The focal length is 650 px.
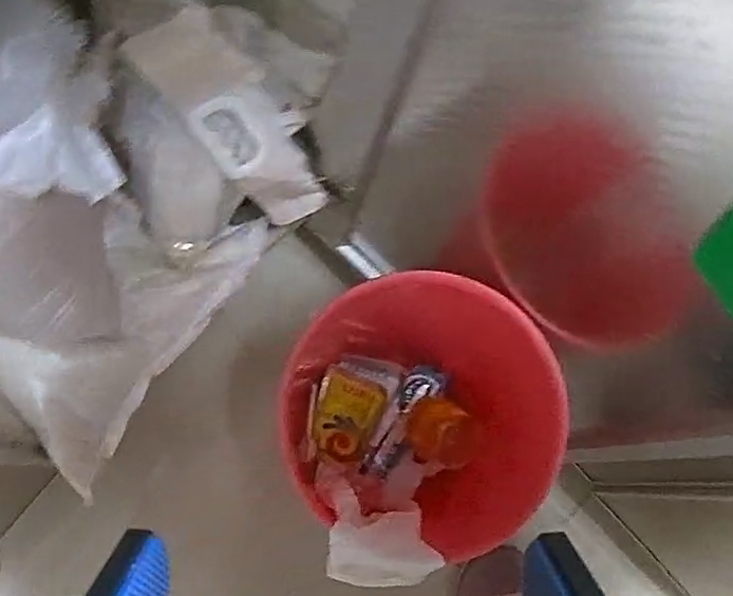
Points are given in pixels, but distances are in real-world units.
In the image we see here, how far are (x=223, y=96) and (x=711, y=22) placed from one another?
0.33 metres

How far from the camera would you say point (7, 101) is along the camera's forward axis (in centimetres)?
26.6

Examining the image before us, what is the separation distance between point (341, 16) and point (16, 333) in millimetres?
334

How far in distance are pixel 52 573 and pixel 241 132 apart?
49.7 cm

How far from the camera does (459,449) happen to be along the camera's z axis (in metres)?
0.60

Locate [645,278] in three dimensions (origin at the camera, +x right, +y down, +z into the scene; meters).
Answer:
(0.162, -0.014, 0.350)

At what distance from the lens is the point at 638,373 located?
1.394 ft

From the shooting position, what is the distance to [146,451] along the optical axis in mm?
637

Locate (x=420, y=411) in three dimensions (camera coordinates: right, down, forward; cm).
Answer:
(5.3, 11.0, 61.9)

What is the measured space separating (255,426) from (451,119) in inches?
16.04

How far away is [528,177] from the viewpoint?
1.214ft

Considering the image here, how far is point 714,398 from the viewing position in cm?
36.8

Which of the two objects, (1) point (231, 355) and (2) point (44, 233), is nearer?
(2) point (44, 233)

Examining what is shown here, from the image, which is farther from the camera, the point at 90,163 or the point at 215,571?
the point at 215,571

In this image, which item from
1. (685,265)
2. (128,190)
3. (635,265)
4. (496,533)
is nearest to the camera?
(685,265)

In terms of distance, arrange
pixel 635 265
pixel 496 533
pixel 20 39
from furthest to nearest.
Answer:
pixel 496 533 > pixel 635 265 > pixel 20 39

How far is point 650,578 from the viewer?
0.68 meters

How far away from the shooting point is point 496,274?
19.11 inches

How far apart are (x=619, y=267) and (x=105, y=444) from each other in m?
0.43

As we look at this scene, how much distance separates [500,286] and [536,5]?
0.869 ft

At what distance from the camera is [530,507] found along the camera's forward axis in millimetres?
460

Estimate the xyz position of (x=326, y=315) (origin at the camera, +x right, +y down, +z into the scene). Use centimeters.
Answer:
(-2.9, 1.3, 47.1)

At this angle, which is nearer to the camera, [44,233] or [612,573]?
[44,233]
